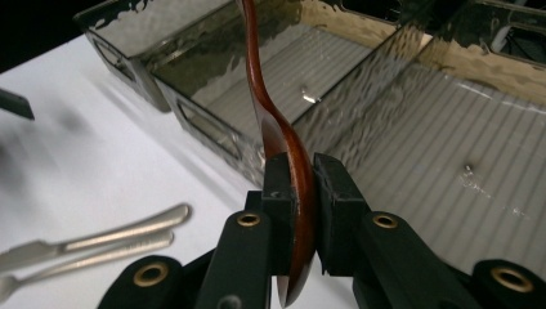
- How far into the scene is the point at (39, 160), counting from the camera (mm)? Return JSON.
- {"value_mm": 314}
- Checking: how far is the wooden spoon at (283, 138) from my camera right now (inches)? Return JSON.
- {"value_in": 4}
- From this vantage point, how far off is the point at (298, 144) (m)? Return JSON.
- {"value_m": 0.09}
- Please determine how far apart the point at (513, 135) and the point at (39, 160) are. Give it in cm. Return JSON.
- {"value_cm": 49}
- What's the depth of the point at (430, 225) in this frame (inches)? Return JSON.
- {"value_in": 8}
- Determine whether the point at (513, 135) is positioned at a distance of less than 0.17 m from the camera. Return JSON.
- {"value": false}
